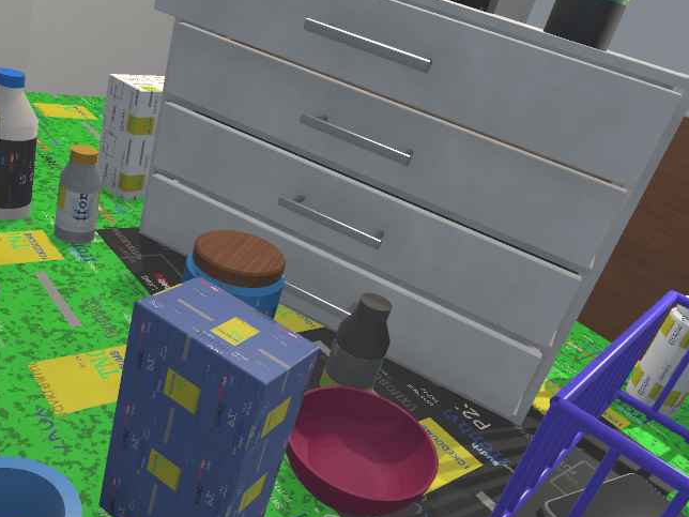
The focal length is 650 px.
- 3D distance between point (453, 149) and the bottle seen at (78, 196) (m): 0.421
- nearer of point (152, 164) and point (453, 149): point (453, 149)
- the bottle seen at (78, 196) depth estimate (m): 0.728
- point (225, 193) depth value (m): 0.739
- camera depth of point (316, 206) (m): 0.697
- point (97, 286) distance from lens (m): 0.688
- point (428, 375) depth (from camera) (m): 0.701
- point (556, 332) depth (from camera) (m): 0.674
